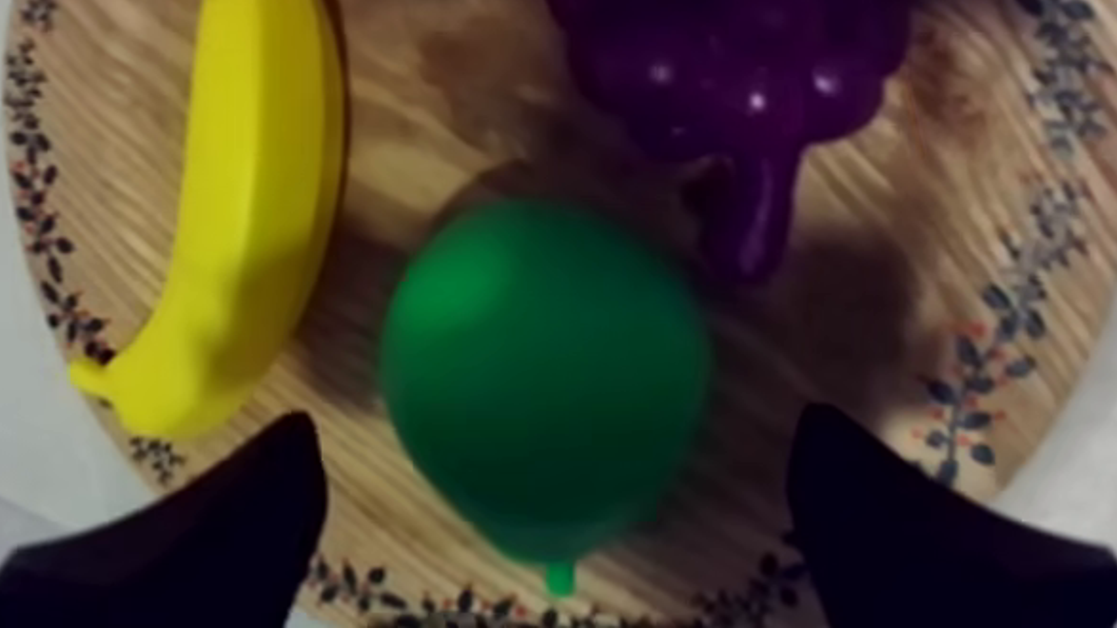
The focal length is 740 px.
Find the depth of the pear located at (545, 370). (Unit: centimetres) 12.1 centimetres
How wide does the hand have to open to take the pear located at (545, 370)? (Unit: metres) 0.060 metres
